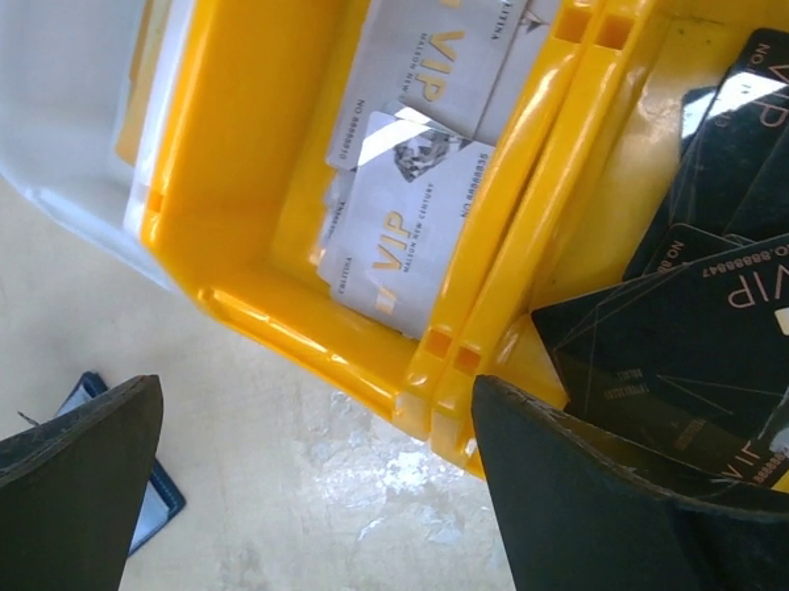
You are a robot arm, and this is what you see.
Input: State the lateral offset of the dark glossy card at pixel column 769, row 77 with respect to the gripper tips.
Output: 0.136 m right, approximately.
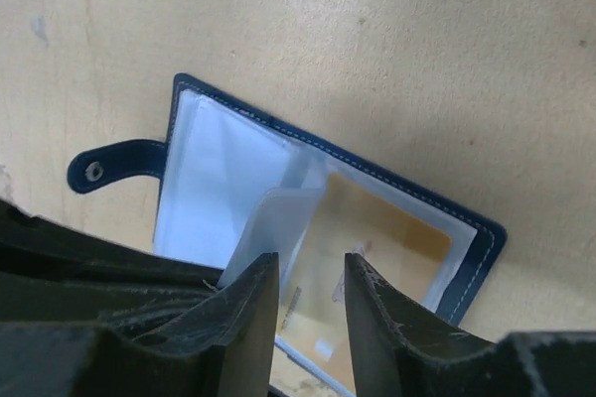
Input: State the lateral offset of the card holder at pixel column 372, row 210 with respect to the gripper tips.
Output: 0.025 m right, approximately.
